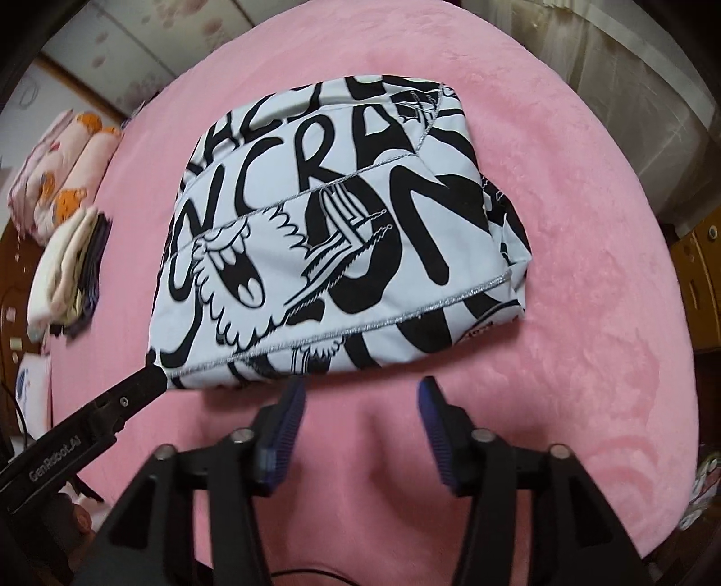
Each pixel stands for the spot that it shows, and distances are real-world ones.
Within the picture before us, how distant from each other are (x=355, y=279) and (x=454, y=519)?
0.197 m

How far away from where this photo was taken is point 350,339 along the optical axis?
154 millimetres

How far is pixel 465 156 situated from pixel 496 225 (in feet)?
0.168

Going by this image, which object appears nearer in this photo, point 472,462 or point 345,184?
point 472,462

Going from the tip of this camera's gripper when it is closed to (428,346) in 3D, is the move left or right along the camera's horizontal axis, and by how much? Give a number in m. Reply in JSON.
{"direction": "right", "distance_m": 0.035}

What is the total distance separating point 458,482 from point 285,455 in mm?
53

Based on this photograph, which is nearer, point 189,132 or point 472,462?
point 472,462

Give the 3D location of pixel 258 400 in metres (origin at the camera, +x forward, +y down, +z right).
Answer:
(0.239, 0.084, -0.096)

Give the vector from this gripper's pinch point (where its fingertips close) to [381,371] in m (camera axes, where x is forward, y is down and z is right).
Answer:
(0.083, 0.011, 0.015)

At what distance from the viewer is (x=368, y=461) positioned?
0.655 ft

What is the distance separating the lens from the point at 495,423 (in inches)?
6.86

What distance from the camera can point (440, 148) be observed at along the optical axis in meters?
0.163

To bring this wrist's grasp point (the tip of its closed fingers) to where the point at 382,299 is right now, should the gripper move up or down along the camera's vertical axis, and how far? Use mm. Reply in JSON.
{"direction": "up", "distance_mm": 42}

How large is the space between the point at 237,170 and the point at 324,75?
0.993 ft

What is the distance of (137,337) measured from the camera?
33.6cm

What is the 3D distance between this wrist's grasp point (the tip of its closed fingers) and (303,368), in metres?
0.048

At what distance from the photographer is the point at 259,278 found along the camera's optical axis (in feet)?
0.586

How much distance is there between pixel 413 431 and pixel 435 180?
0.178 meters

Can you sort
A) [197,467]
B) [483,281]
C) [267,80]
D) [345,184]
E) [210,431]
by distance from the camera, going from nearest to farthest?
1. [197,467]
2. [483,281]
3. [345,184]
4. [210,431]
5. [267,80]

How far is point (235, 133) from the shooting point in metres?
0.240

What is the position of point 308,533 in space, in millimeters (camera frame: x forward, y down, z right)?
(198, 212, -51)

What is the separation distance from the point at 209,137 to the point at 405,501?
432mm

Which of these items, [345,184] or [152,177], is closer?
[345,184]

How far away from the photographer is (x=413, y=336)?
0.478ft

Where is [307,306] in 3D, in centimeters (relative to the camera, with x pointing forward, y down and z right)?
(16.5, -0.2, -3.2)

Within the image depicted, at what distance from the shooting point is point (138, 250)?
1.300 feet

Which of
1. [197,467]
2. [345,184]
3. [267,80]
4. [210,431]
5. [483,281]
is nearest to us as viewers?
[197,467]
